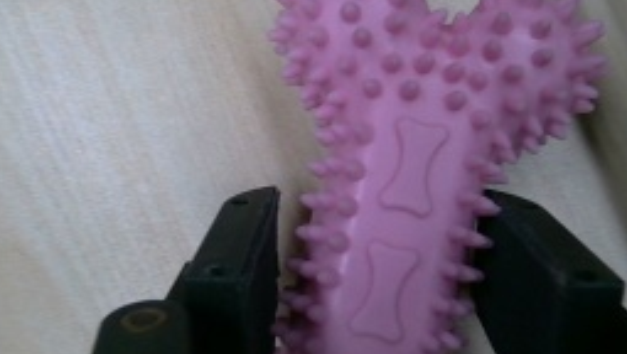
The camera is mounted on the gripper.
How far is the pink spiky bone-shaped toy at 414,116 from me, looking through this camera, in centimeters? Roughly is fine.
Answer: 8 cm
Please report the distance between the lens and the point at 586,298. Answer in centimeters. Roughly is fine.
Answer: 7 cm
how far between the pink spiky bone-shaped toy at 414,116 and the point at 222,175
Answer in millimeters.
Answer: 52 mm
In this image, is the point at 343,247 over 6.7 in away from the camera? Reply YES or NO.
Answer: NO
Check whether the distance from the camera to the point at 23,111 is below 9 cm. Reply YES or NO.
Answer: NO
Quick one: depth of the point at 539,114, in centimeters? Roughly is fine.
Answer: 8 cm
